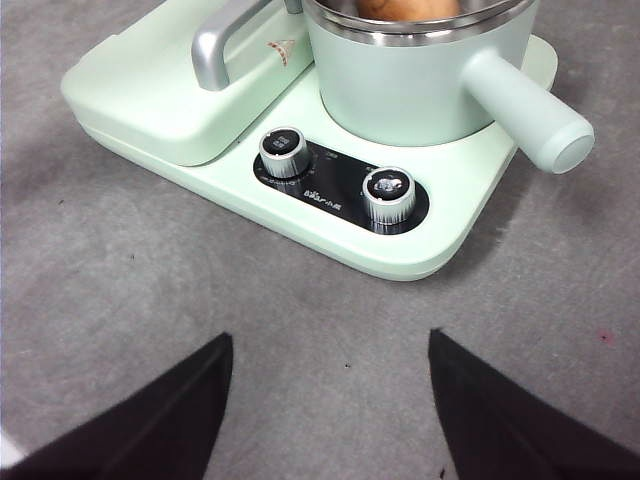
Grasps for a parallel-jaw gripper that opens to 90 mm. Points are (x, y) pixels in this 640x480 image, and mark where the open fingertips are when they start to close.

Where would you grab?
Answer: [[347, 202], [430, 198]]

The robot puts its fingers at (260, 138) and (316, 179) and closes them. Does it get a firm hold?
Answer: Yes

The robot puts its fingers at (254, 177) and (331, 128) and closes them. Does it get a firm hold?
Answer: No

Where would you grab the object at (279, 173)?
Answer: [[253, 176], [316, 139]]

